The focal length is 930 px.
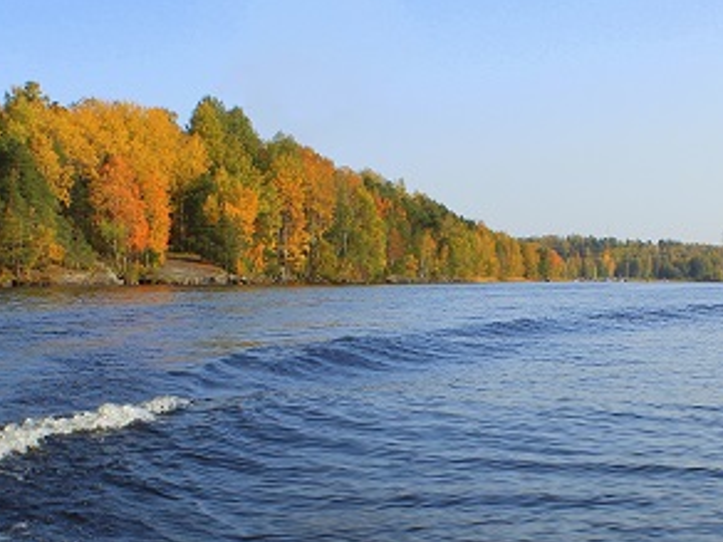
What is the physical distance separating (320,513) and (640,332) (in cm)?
3276

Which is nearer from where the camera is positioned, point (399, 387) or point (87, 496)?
point (87, 496)

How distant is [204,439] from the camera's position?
15.0 metres

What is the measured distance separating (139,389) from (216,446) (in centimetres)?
525

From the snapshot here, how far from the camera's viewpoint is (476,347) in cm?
3187

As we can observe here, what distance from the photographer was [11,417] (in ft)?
49.6

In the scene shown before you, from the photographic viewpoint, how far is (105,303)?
2000 inches

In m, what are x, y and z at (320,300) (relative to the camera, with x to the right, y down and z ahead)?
(-2.77, 2.18, 64.82)

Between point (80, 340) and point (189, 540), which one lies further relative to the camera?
point (80, 340)

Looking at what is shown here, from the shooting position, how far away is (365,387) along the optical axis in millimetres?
21885

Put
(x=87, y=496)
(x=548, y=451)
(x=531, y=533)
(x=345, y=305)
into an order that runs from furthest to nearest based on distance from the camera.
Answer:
(x=345, y=305) > (x=548, y=451) > (x=87, y=496) > (x=531, y=533)

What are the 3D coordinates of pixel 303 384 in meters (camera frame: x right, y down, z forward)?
(-1.36, 2.72, 21.94)

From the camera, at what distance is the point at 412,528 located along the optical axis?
32.1ft

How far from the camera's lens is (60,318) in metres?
36.9

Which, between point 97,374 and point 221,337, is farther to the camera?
point 221,337

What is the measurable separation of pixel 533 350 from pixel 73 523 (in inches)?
916

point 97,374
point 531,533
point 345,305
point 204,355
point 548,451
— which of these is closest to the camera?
point 531,533

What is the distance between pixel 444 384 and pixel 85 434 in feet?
33.5

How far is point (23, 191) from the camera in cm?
8009

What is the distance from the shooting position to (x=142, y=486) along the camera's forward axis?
11.8m

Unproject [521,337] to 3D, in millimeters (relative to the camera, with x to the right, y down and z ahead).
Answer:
(6363, 2703, 36698)

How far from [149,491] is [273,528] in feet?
7.71

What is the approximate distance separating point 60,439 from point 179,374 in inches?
304
